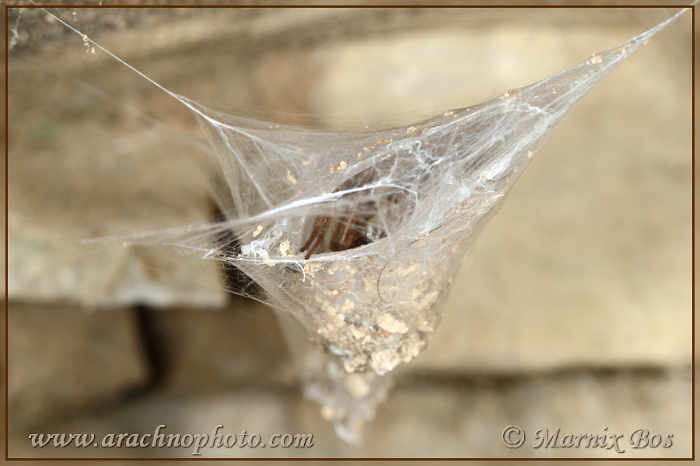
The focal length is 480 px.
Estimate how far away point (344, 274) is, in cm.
5.9
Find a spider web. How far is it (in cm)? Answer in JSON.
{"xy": [367, 224], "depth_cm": 6.4}
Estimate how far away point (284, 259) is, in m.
0.059
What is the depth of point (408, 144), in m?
0.058
